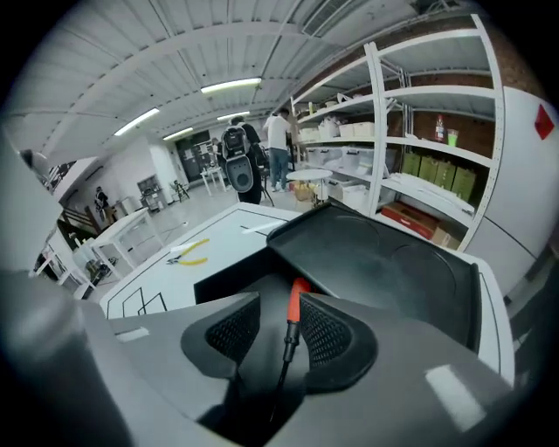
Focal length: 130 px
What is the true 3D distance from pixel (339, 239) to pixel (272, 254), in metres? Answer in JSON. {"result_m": 0.095}
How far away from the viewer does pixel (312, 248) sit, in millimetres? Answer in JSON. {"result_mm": 159}
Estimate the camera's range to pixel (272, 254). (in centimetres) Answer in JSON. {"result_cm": 19.0}
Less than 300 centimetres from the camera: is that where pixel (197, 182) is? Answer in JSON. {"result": false}
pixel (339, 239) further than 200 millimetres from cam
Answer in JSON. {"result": false}
